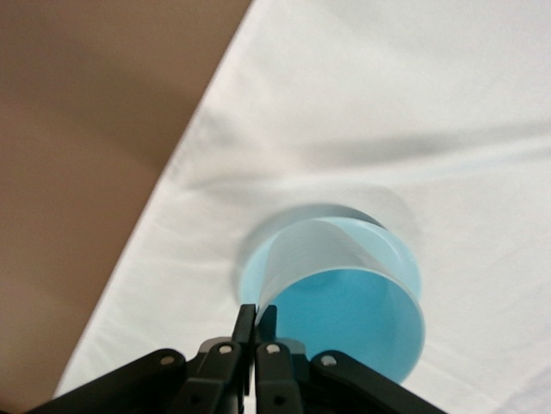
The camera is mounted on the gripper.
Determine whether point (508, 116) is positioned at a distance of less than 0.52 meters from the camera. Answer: Yes
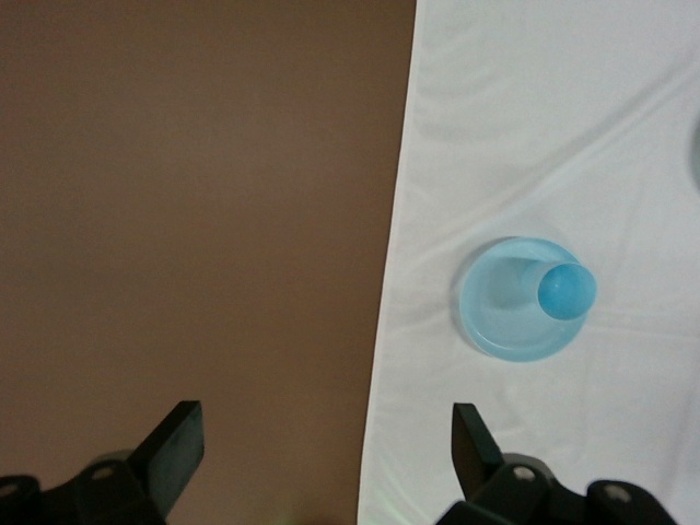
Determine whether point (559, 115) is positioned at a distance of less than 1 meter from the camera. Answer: Yes
